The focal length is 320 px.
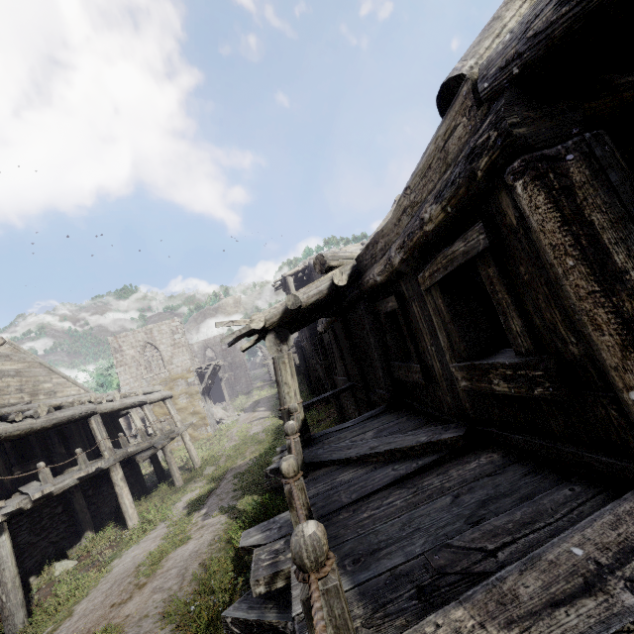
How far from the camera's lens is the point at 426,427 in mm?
4582

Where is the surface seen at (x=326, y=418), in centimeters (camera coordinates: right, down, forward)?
(57, 619, 1931)

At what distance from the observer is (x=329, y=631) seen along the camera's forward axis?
148 centimetres

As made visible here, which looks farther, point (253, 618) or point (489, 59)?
point (253, 618)

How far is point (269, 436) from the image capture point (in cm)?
1905

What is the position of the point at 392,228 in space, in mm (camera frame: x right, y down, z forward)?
(1041, -1218, 4355)

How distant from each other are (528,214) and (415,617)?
253 cm

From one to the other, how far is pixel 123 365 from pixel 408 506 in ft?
102

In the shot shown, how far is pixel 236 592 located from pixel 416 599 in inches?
223

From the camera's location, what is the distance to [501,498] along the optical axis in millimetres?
2488

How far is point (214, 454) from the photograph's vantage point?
20.1 meters

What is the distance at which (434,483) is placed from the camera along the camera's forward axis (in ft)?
10.0

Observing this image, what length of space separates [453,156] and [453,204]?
1.32ft

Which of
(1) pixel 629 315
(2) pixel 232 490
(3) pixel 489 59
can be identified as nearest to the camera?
(1) pixel 629 315

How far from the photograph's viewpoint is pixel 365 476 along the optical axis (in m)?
3.72

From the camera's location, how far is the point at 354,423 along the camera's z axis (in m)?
6.17

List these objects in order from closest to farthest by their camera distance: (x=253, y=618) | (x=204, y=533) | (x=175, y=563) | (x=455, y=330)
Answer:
1. (x=253, y=618)
2. (x=455, y=330)
3. (x=175, y=563)
4. (x=204, y=533)

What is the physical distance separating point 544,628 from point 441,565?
2.35 ft

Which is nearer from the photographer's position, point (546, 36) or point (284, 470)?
point (546, 36)

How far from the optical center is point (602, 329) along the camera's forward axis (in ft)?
5.86

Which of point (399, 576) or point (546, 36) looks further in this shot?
point (399, 576)

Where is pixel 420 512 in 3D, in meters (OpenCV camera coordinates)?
(0.88, 1.67, 2.71)

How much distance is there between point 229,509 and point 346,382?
5615 mm
